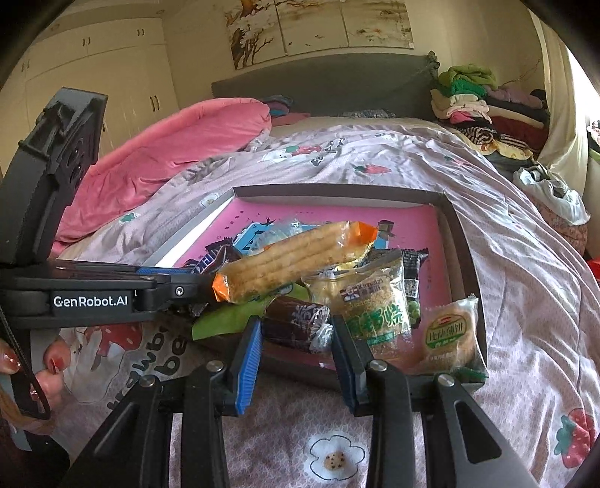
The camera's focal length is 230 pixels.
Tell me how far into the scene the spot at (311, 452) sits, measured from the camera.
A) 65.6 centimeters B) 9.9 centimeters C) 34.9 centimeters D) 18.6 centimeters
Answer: B
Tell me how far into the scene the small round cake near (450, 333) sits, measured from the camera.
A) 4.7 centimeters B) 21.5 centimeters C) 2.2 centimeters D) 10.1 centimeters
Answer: D
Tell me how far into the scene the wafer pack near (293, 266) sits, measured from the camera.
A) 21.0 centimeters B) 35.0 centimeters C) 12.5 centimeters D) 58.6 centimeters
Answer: C
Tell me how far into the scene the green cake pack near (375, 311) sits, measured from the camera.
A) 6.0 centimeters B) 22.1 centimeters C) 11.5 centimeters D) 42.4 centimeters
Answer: C
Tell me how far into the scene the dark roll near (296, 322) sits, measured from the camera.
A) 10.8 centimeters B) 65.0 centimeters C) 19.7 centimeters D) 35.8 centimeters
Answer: A
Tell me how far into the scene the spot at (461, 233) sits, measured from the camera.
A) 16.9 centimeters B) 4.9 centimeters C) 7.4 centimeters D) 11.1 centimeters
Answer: A
